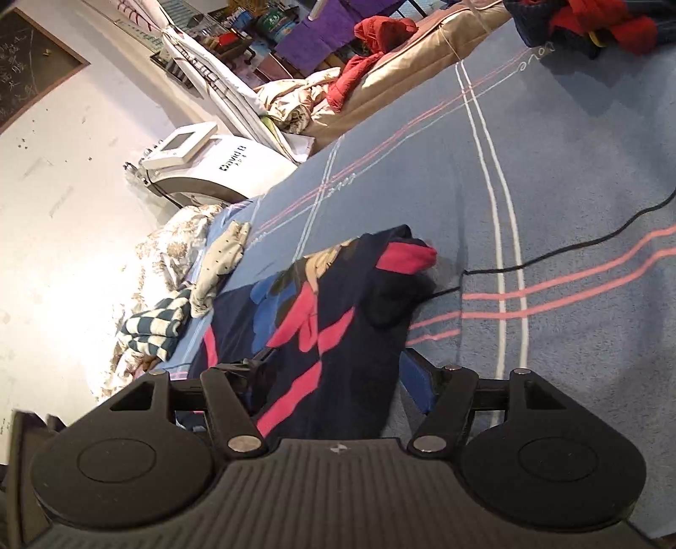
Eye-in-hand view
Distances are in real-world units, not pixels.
* **d(pixel (543, 224), pixel (425, 516)):** 19.8 cm.
* **pixel (264, 472) vs pixel (568, 388) closest:** Pixel (264, 472).
* **extra camera distance pixel (283, 17) compared to pixel (222, 424):** 200.6 cm.
* **depth at pixel (295, 532):** 3.5 cm.
* **est. distance pixel (295, 532) to pixel (222, 424):** 3.3 cm.
* **lens-to-pixel (425, 516) distance:** 3.8 cm.
* **Euclidean distance pixel (568, 388) to pixel (264, 472):** 14.4 cm.
